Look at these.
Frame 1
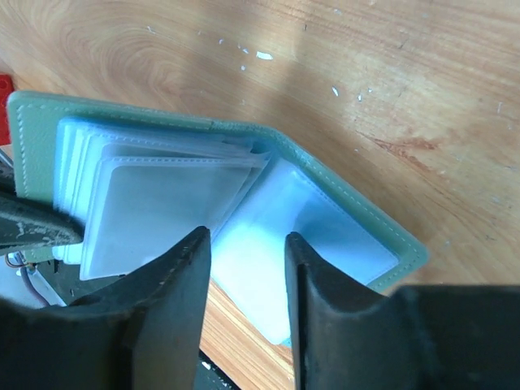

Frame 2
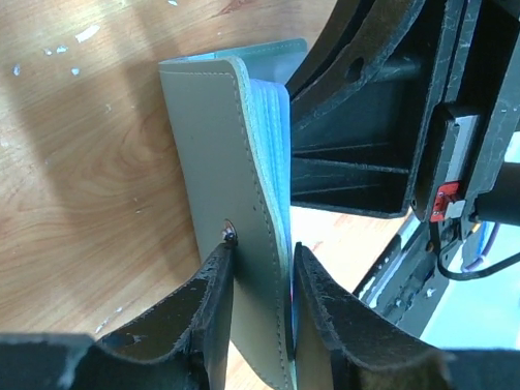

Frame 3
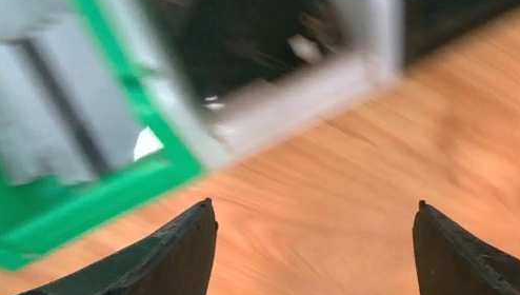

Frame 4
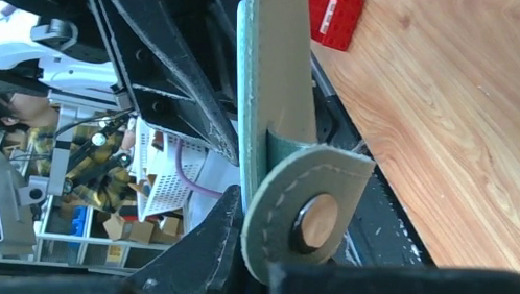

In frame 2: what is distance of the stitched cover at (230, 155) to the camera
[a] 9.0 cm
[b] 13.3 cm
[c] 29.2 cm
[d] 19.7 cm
[b]
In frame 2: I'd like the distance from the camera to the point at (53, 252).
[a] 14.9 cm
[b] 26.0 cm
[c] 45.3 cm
[a]
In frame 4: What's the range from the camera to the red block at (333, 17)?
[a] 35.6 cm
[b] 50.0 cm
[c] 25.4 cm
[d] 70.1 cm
[b]
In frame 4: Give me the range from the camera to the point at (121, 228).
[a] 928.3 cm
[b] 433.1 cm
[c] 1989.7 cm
[b]
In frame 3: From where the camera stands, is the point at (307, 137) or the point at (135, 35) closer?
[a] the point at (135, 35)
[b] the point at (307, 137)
[a]
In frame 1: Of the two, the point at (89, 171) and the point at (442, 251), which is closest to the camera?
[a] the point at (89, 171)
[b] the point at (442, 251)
[a]
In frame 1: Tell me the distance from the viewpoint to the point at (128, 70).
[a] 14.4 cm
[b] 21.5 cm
[b]
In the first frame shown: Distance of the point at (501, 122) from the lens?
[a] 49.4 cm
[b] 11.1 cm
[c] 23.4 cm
[b]
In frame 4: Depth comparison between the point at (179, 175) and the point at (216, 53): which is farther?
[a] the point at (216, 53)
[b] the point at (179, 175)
[b]
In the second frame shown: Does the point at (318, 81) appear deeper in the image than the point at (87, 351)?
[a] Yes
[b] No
[a]
